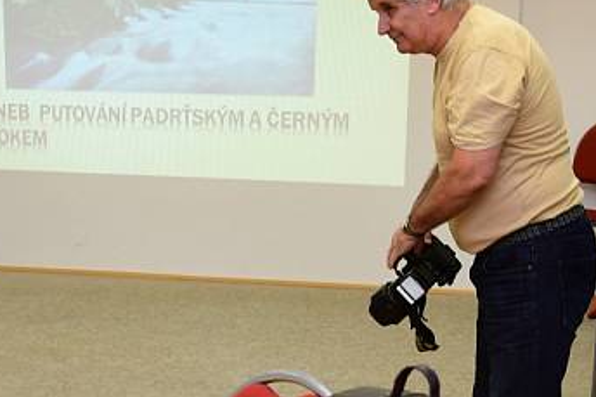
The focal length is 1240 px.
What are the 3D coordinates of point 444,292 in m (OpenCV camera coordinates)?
(0.74, 0.48, 6.26)

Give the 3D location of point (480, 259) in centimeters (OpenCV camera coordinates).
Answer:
(39, 13, 262)

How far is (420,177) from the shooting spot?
20.3ft

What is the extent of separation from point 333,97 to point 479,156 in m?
3.80

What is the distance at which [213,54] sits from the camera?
6436 millimetres

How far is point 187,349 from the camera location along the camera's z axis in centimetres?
512

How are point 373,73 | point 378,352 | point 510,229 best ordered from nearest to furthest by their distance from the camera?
point 510,229, point 378,352, point 373,73

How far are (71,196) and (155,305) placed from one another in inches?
42.7

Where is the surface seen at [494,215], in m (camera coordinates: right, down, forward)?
(0.41, 0.04, 2.58)

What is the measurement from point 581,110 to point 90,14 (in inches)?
102

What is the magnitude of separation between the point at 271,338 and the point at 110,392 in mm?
982

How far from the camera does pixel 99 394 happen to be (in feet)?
14.6

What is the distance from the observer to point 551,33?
6.06m

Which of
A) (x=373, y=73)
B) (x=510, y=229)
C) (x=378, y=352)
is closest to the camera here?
(x=510, y=229)

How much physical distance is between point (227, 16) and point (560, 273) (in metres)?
4.08

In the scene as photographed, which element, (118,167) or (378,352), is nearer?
(378,352)

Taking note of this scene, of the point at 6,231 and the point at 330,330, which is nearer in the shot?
the point at 330,330

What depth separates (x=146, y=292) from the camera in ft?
20.7

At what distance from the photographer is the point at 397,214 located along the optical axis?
246 inches

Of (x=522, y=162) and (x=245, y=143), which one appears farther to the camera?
(x=245, y=143)

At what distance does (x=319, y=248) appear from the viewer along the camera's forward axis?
6.41m

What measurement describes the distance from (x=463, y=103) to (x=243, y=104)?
395 cm

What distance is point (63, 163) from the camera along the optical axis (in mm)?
6741
